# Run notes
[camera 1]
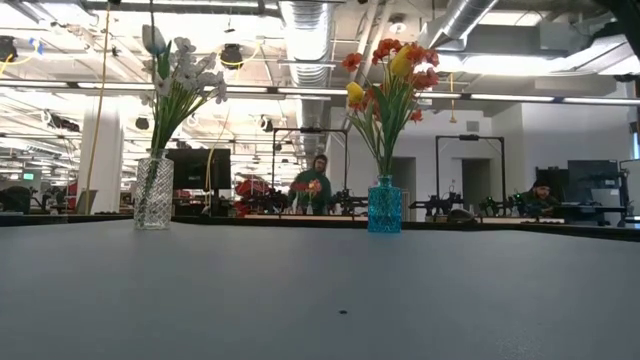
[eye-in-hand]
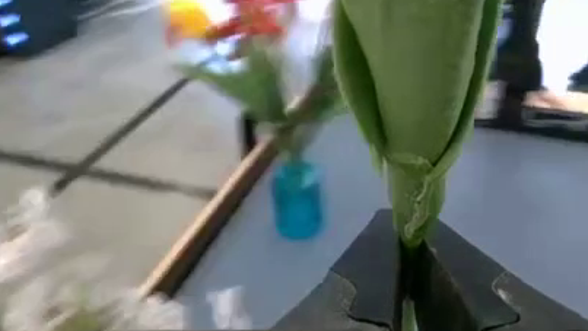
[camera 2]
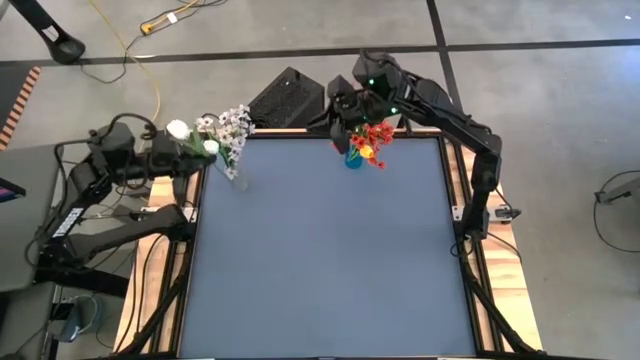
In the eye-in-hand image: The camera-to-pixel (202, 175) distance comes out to 2.2 m.
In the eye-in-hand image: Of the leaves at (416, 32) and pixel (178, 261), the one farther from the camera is pixel (178, 261).
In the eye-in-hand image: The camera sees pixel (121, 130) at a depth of 2.5 m.
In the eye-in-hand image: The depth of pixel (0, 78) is 3.1 m.
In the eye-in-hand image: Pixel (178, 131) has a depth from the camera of 2.5 m.
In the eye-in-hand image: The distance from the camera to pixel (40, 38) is 3.4 m.
